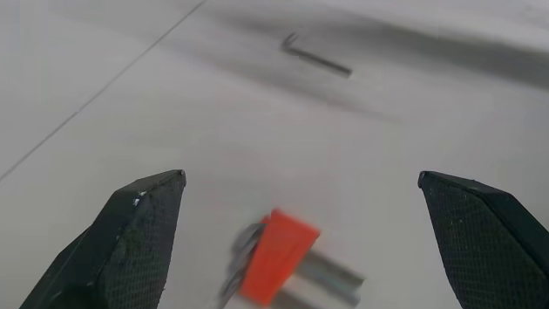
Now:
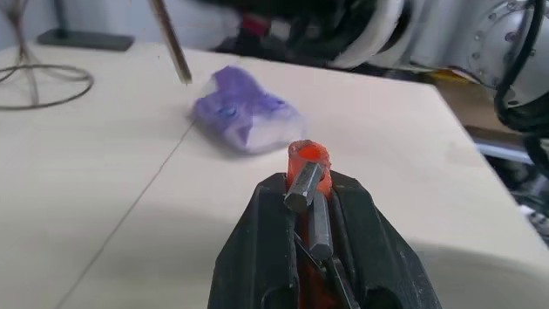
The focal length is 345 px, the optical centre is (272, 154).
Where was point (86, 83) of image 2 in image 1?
out of view
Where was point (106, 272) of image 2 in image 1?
[167, 52]
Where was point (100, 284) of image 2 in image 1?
[161, 59]
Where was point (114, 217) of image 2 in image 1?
[176, 18]
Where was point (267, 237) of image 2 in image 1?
on the gripper
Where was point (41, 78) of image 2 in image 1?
out of view
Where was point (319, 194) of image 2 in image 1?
on the gripper
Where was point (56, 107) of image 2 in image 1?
out of view
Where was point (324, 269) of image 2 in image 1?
on the gripper
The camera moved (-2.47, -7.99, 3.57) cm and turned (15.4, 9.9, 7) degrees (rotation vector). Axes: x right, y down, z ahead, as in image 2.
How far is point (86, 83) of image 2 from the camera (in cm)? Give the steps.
Same point in image 1: out of view, so can't triangulate
Depth by eye ≈ 50.4 cm
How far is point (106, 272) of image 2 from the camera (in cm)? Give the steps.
Same point in image 1: (167, 52)
Lens distortion: small
Corrected for the turn = (167, 52) rotated by (-15.4, -9.9, -7) degrees = (96, 161)
Shift in y = 161 - 272 = -111 px
Pixels from centre = 161 - 154 = 7 px
Depth = (focal length · move down - pixels from centre · move ahead) / shift = (345 · (-7.99) - 7 · 3.57) / (-111) = (-2756.55 - 24.99) / (-111) = -2781.54 / (-111) = 25.1 cm
